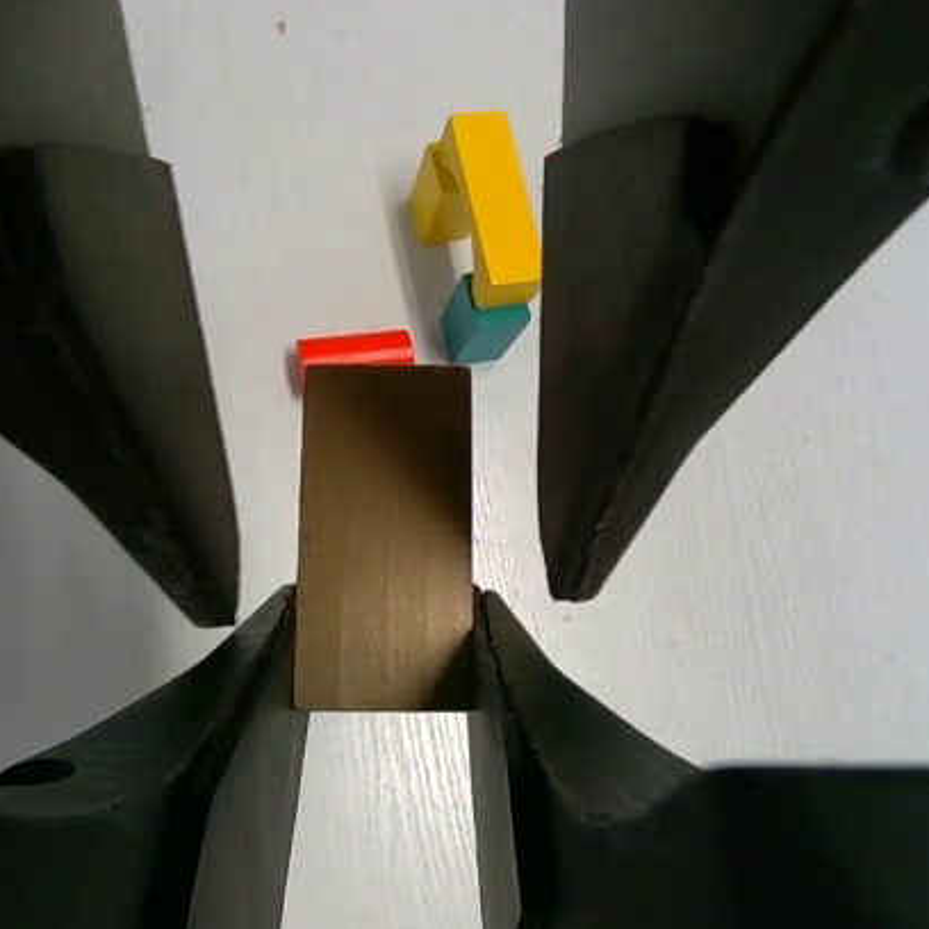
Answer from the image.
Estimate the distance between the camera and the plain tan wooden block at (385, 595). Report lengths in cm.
12.6 cm

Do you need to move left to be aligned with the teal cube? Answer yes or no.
no

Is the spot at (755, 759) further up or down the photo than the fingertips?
down

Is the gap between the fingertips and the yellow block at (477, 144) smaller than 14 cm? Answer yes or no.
no

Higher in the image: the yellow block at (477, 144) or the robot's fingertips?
the yellow block at (477, 144)

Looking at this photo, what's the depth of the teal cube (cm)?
38.5 cm

